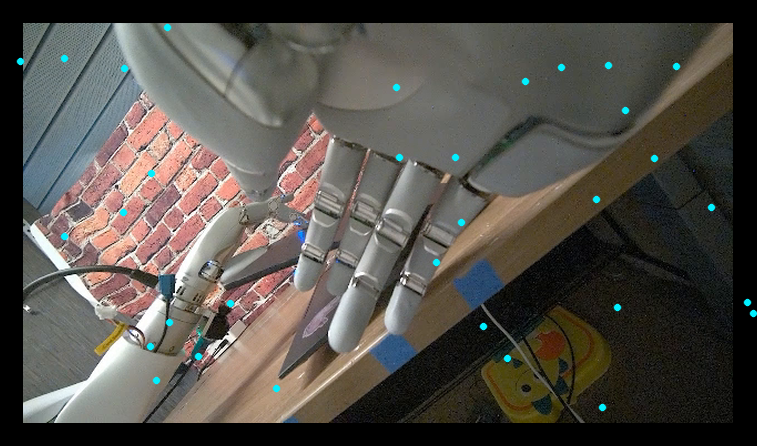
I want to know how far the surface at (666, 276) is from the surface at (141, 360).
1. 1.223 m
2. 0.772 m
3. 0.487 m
1
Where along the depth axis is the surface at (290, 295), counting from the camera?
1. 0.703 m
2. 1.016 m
1
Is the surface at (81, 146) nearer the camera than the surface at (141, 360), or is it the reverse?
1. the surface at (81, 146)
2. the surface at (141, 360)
2
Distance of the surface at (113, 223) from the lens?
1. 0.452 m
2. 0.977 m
2
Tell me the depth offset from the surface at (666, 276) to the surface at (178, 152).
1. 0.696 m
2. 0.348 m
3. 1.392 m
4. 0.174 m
4
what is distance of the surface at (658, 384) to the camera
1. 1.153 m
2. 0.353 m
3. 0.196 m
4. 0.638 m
4
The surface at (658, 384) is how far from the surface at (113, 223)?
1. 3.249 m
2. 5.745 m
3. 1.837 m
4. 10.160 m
3
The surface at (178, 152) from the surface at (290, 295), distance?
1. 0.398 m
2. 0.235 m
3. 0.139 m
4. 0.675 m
4
